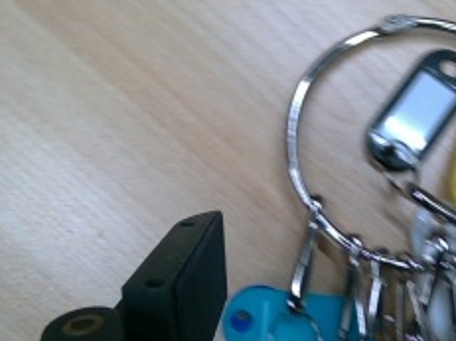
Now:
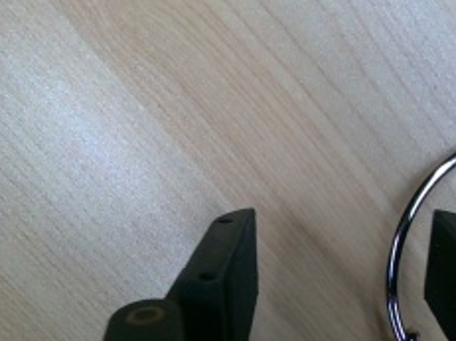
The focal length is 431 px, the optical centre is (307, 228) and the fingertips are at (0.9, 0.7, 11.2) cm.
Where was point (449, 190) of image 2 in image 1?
[332, 88]
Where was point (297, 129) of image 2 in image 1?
[201, 56]
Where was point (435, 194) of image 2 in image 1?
[320, 92]
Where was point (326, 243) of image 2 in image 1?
[238, 142]
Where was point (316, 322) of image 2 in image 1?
[239, 208]
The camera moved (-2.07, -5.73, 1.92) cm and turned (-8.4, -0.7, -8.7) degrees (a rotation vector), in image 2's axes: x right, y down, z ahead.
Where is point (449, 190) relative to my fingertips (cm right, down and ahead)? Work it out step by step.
Same point in image 1: (332, 88)
Lens distortion: small
Corrected for the turn = (332, 88) rotated by (8.4, 0.7, 8.7) degrees = (366, 20)
Parallax in y = 20 - 190 = -170 px
Pixels from centre = 20 - 228 = -208 px
Depth = (focal length · move down - pixels from centre · move ahead) / parallax = (431 · (-5.73) - (-208) · 1.92) / (-170) = (-2469.63 - (-399.36)) / (-170) = -2070.27 / (-170) = 12.2 cm
Right of the camera = (x - centre x) · depth / focal length = (449 - 307) · 12.2 / 431 = 4.0 cm
Down from the camera = (y - centre y) · depth / focal length = (190 - 228) · 12.2 / 431 = -1.1 cm
Offset = (right, down, depth) - fingertips = (4.0, -1.1, 12.2) - (0.9, 0.7, 11.2) = (3.1, -1.8, 1.0) cm
Between the fingers? maybe
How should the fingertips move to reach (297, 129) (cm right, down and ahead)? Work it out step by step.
Same point in image 1: (201, 56)
Lens distortion: small
Corrected for the turn = (201, 56) rotated by (8.4, 0.7, 8.7) degrees = (233, -37)
Parallax in y = -37 - 129 = -166 px
Pixels from centre = -37 - 228 = -265 px
Depth = (focal length · move down - pixels from centre · move ahead) / parallax = (431 · (-5.73) - (-265) · 1.92) / (-166) = (-2469.63 - (-508.8)) / (-166) = -1960.83 / (-166) = 11.8 cm
Right of the camera = (x - centre x) · depth / focal length = (297 - 307) · 11.8 / 431 = -0.3 cm
Down from the camera = (y - centre y) · depth / focal length = (129 - 228) · 11.8 / 431 = -2.7 cm
Offset = (right, down, depth) - fingertips = (-0.3, -2.7, 11.8) - (0.9, 0.7, 11.2) = (-1.2, -3.4, 0.6) cm
Between the fingers? no
